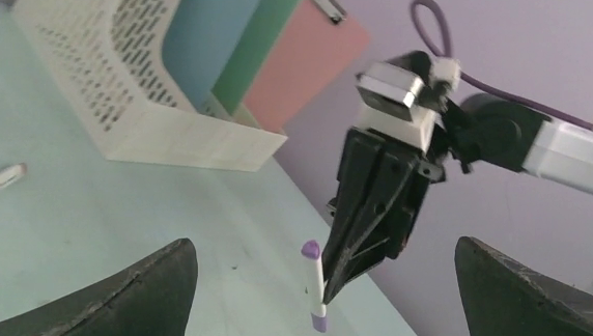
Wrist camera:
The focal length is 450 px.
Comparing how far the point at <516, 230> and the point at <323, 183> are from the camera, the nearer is the point at <516, 230>.
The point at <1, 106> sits 468 mm from the camera.
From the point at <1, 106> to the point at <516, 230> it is 780 mm.
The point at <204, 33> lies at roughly 587 mm from the camera.
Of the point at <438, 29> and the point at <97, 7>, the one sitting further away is the point at <438, 29>.
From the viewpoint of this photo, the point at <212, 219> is 591 mm away.
